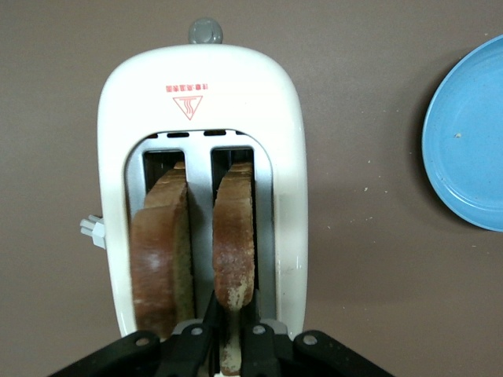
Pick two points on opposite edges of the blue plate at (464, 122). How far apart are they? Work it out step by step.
Physical span ≈ 15.6 cm
Edges: (462, 60), (462, 217)
Span in the image = 217 - 60 = 157 px
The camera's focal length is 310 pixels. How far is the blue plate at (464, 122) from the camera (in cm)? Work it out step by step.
Distance from the camera = focal length × physical span / span in the image = 310 × 15.6 / 157 = 30.8 cm
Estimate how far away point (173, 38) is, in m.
0.32
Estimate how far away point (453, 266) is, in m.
0.35
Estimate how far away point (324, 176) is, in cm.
33.6
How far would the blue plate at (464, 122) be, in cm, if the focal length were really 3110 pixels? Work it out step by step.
Distance from the camera = focal length × physical span / span in the image = 3110 × 15.6 / 157 = 309.0 cm
